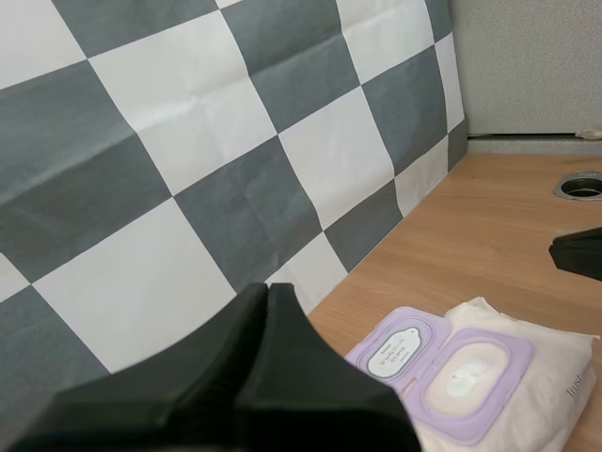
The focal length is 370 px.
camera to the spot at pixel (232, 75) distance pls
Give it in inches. 16.9 inches.
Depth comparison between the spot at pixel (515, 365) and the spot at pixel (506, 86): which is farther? The spot at pixel (506, 86).
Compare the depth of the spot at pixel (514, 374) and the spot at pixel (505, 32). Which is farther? The spot at pixel (505, 32).
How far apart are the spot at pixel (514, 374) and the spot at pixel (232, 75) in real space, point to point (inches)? 16.1 inches.
